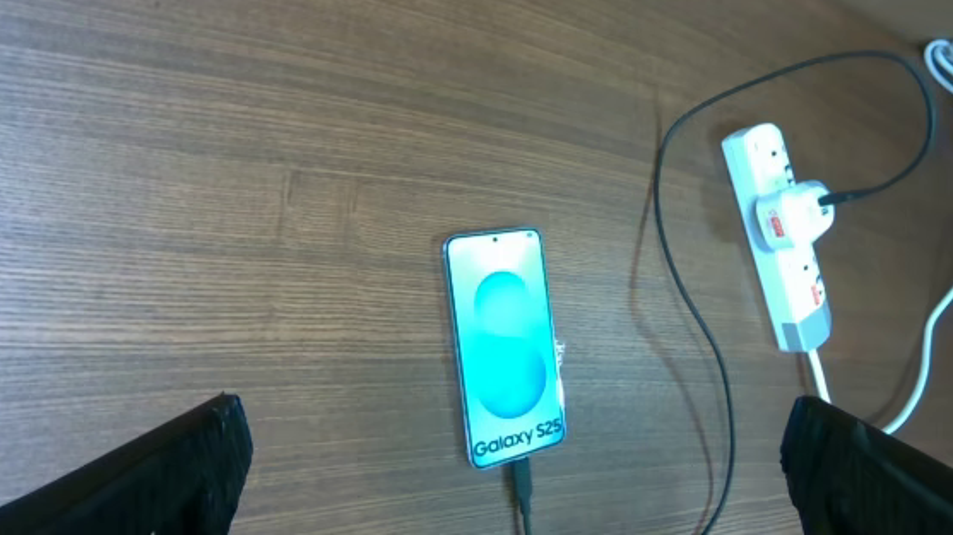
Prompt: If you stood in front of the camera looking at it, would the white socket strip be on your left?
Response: yes

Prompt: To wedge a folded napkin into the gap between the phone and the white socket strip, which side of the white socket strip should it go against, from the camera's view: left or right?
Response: left

